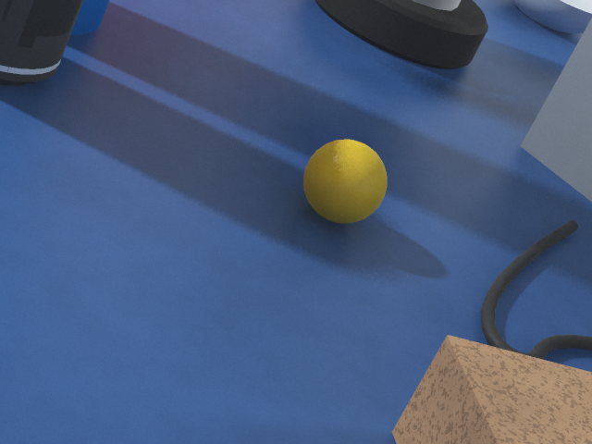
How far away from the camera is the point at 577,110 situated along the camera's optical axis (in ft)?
3.016

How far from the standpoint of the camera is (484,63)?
3.536 feet

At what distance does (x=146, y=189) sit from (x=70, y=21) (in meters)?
0.099

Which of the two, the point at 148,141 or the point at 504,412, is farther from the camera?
the point at 148,141

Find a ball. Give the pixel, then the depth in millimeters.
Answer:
(345, 181), 701 millimeters

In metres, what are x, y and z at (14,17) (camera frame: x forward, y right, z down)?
(0.677, -0.134, -0.098)

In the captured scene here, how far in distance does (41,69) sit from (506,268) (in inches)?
10.38

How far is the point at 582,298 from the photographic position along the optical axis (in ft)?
2.552

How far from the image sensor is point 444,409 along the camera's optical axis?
0.545 m

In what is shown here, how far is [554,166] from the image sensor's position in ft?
3.061

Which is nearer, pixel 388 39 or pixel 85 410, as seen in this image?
pixel 85 410

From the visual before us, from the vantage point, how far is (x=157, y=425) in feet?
1.701

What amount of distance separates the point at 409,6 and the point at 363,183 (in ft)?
1.053

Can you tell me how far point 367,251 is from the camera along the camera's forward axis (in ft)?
2.348

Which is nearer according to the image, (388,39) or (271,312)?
(271,312)

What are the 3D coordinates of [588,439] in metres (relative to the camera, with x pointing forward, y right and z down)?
(0.533, 0.110, 0.082)

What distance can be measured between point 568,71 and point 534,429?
446 mm

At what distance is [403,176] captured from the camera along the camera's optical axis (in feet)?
2.690
